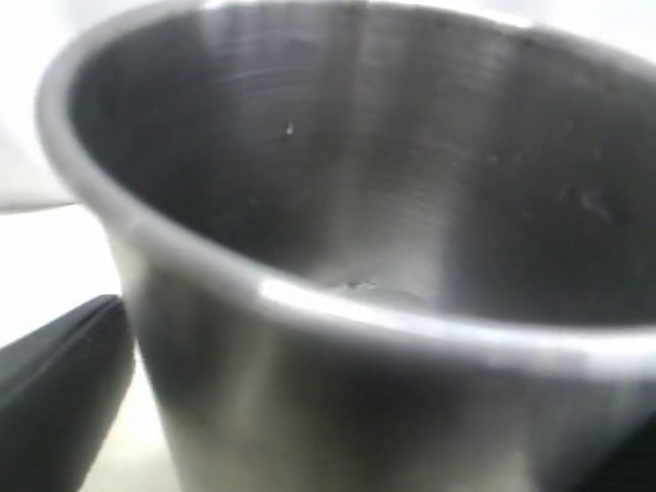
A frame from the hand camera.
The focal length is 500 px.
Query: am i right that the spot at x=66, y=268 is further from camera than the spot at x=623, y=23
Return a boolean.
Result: False
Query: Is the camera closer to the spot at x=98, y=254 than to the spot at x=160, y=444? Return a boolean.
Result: False
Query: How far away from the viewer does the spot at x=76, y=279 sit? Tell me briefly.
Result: 22.8 centimeters or so.
